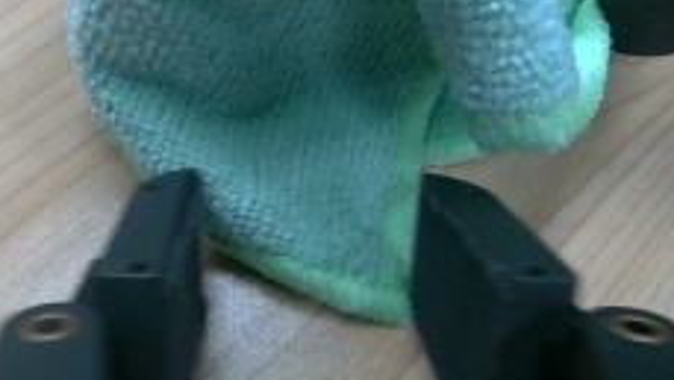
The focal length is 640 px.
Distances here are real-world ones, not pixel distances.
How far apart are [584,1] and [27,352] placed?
0.100 metres

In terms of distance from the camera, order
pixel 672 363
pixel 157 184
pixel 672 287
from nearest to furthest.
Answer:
pixel 672 363
pixel 157 184
pixel 672 287

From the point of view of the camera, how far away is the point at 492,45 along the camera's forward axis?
0.273 feet

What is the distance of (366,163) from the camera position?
4.55 inches

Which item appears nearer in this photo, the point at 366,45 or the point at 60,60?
the point at 366,45

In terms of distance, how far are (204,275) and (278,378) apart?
0.021 metres

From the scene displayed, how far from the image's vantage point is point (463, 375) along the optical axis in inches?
3.20

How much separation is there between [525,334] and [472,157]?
58 mm

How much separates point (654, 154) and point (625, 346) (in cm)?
7.9

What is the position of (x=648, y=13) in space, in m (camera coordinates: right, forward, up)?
(0.049, 0.110, 0.028)

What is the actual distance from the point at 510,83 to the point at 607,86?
0.069 metres

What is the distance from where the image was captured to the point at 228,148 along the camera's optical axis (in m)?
0.108

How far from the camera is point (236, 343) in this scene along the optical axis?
0.105 metres

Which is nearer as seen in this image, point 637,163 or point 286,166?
point 286,166

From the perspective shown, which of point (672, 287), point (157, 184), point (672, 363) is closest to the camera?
point (672, 363)

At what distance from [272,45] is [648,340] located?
65mm

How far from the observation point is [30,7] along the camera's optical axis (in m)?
0.135

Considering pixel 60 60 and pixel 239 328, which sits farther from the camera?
pixel 60 60

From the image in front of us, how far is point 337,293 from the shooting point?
0.108 m

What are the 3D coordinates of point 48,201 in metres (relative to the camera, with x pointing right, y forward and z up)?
(-0.053, 0.113, -0.002)

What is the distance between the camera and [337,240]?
0.110 metres

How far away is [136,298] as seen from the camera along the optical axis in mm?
71

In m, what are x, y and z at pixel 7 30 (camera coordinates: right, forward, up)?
(-0.070, 0.131, 0.034)
